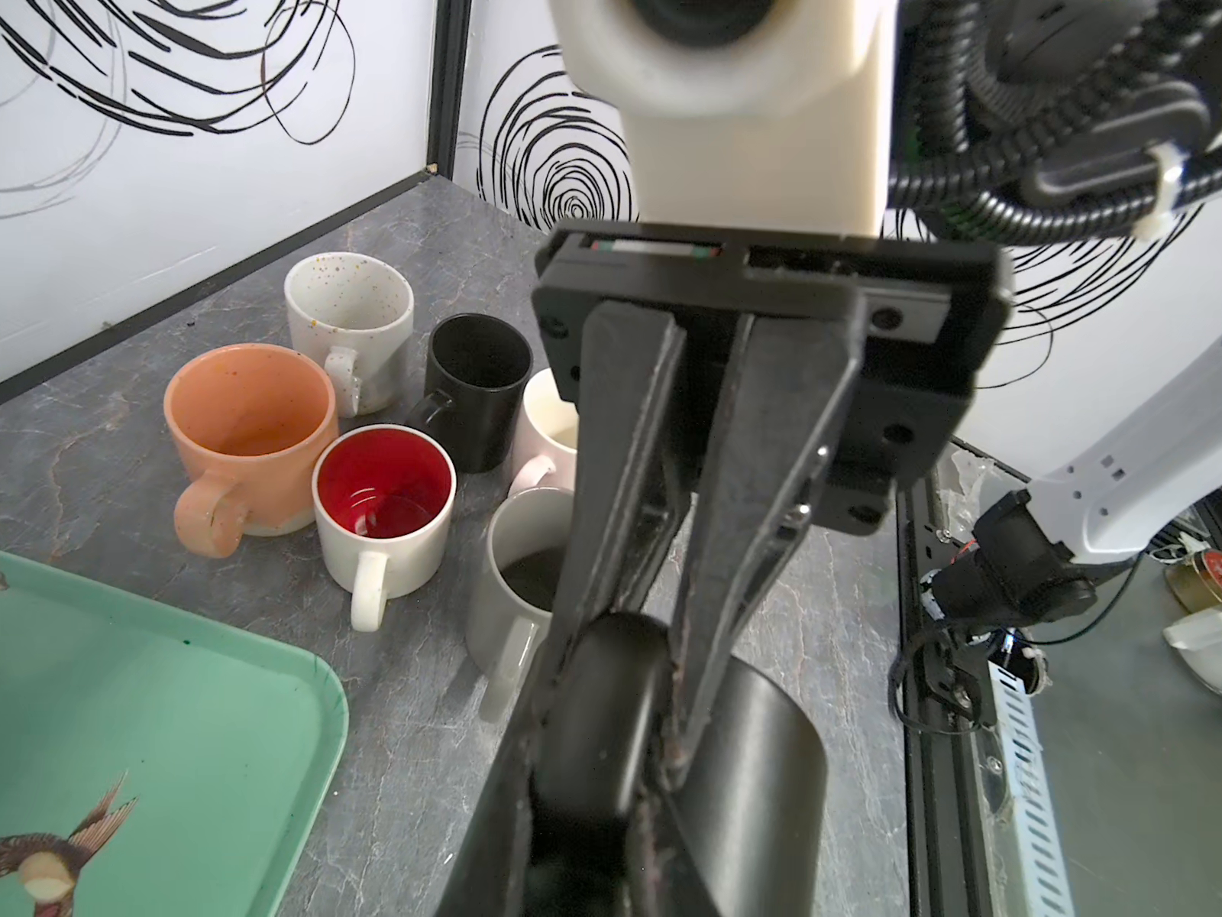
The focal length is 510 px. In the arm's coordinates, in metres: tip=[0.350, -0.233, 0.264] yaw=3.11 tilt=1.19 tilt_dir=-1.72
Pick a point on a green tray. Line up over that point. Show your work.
Green tray: at (170, 715)
Spot straight below the gripper: (575, 763)
Gap right in the picture: about -0.160 m
Gap up in the picture: about 0.066 m
Picture right, in the arm's axes = (cos(yaw), sin(yaw)) = (cos(3.11), sin(3.11)) = (-1.000, 0.032)
Picture up, in the arm's axes = (-sin(yaw), cos(yaw)) = (-0.032, -1.000)
Move = gap right * picture right + gap up * picture up = -0.160 * (-1.000, 0.032) + 0.066 * (-0.032, -1.000) = (0.158, -0.071) m
Goal = tip + move = (0.350, -0.233) + (0.158, -0.071) = (0.508, -0.304) m
Length of the move = sqrt(0.158^2 + (-0.071)^2) = 0.173 m
Lined up before the move (within 0.02 m)? 0.173 >= 0.02, so no
